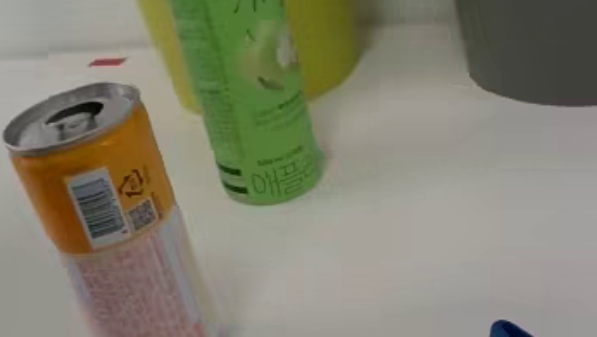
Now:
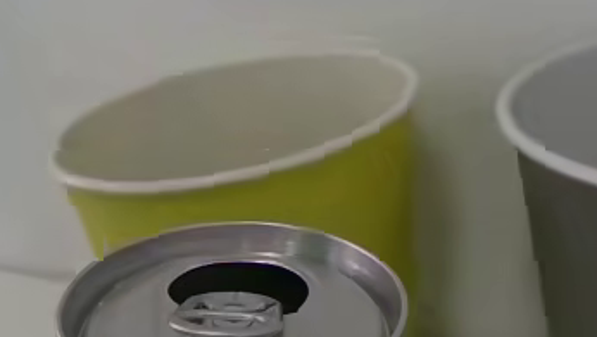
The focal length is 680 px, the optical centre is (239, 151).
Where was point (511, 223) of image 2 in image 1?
out of view
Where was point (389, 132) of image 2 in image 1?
out of view
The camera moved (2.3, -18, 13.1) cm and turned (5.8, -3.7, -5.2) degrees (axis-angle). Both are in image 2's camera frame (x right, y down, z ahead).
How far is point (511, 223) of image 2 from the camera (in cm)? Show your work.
Same point in image 1: out of view, so can't triangulate
Depth by eye ~ 42.7 cm
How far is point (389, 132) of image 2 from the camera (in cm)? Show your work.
Same point in image 1: out of view, so can't triangulate
Depth by eye ~ 30.7 cm
